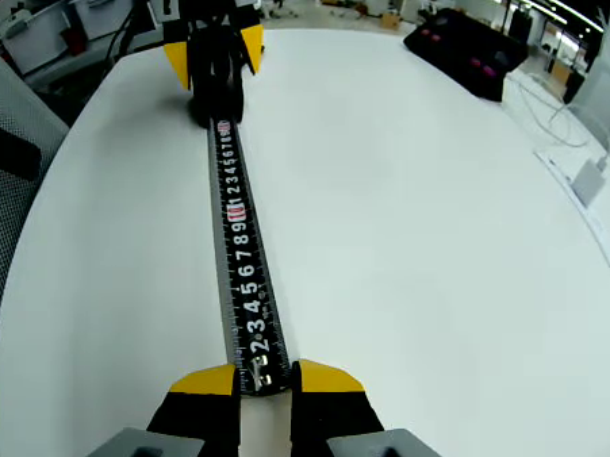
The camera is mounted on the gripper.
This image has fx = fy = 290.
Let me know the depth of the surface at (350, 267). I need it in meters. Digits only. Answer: 0.162
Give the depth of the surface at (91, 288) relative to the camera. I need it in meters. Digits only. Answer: 0.135
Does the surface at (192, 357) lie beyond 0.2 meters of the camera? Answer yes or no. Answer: no
